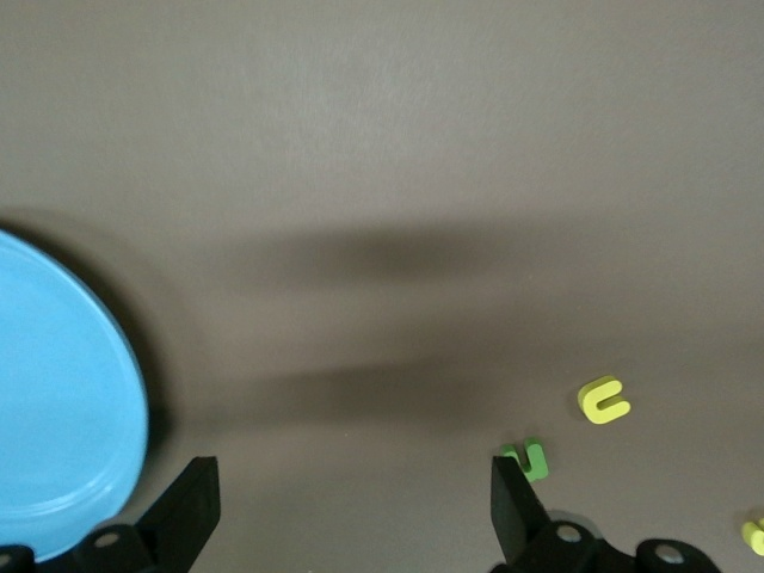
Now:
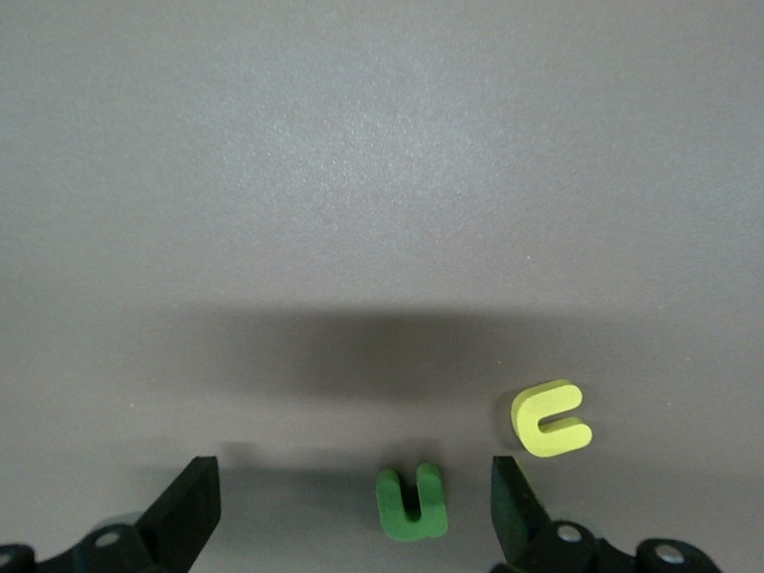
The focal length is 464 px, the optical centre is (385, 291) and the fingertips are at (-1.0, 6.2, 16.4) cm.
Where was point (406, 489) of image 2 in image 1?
[520, 454]
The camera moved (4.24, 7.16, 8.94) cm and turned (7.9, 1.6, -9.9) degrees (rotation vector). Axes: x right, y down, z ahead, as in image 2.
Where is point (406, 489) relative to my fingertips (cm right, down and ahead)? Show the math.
In image 1: (520, 454)
Lens distortion: small
Without the rotation = (520, 454) rotated by (-7.9, -1.6, 9.9) degrees = (477, 550)
Parallax in x = 477 - 406 = 71 px
Pixels from centre = 477 - 385 = 92 px
Depth = (focal length × move right - pixels from centre × move ahead) / parallax = (464 × 4.24 - 92 × 8.94) / 71 = (1967.36 - 822.48) / 71 = 1144.88 / 71 = 16.1 cm
Right of the camera = (x - centre x) × depth / focal length = (406 - 385) × 16.1 / 464 = 0.7 cm
Down from the camera = (y - centre y) × depth / focal length = (489 - 291) × 16.1 / 464 = 6.9 cm
Offset = (right, down, depth) - fingertips = (0.7, 6.9, 16.1) - (-1.0, 6.2, 16.4) = (1.7, 0.7, -0.3) cm
Between the fingers? yes
